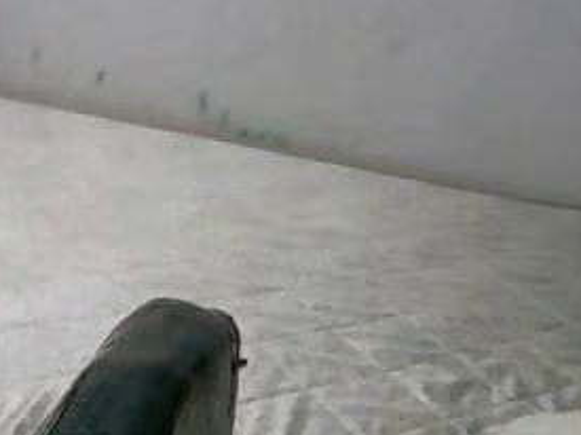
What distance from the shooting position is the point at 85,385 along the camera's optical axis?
0.08 meters

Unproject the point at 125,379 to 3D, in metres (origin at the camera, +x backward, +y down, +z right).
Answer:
(-0.076, 0.014, -0.014)

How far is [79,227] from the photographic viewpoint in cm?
108.9

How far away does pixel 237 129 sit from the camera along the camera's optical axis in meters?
1.46

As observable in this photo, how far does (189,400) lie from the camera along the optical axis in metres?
0.08

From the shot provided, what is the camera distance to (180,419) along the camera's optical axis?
74 millimetres

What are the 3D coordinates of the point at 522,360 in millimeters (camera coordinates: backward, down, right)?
(-895, 153, 248)

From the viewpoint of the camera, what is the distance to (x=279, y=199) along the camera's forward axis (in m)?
1.24

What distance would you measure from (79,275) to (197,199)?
0.906 ft

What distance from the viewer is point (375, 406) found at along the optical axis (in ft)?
2.60

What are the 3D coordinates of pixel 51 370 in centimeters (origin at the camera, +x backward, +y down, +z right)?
(-79.5, 14.0, -21.6)

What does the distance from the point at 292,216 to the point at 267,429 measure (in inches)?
19.10

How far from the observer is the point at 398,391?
819mm

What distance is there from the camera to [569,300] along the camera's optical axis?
1.03 metres
